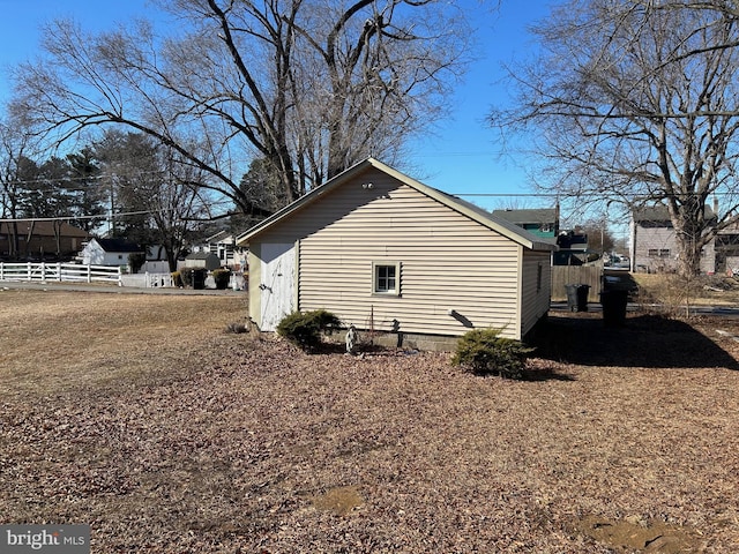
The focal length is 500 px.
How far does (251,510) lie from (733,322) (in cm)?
1686

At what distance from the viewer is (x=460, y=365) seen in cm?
913

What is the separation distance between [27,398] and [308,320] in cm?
499

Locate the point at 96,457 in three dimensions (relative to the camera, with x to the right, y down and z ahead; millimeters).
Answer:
(-2767, 1831, 5023)

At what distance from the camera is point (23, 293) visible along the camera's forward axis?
24.1 meters

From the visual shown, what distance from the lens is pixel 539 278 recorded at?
1330cm

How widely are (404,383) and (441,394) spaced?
79cm

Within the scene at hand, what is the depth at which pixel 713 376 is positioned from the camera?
29.3ft

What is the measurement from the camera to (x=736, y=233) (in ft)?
120

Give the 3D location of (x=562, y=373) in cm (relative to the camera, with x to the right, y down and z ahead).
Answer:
(355, 177, 911)

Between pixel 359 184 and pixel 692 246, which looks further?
pixel 692 246

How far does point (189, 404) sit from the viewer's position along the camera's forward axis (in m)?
6.95

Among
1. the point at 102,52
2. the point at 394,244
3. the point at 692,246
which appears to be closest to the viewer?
the point at 394,244

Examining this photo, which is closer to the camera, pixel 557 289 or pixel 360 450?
pixel 360 450

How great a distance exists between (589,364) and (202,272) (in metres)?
21.9

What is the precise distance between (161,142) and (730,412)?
1834 centimetres

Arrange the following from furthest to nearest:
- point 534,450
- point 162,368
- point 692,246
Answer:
point 692,246 → point 162,368 → point 534,450

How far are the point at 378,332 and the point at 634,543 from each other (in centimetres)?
763

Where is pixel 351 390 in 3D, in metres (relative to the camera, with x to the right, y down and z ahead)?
(-0.28, 1.77, 7.70)

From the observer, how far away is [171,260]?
3719 cm

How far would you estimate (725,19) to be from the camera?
950cm

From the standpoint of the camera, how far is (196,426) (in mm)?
6031

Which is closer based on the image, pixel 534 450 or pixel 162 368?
pixel 534 450
